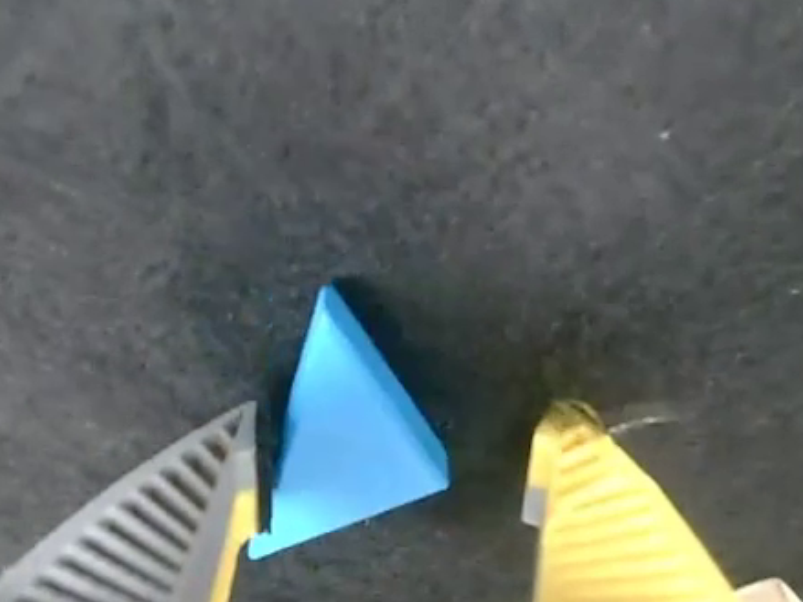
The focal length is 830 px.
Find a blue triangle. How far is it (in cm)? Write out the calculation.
Position in the image: (361, 451)
Edges: (286, 421), (447, 465)
Apparent span = sqrt((447 - 286)^2 + (465 - 421)^2) = 167 px
Actual span ≈ 2.5 cm
Depth = focal length * actual span / apparent span = 830 * 2.5 / 167 = 12.4 cm
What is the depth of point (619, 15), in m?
0.090
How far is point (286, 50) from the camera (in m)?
0.095
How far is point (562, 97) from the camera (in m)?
0.096
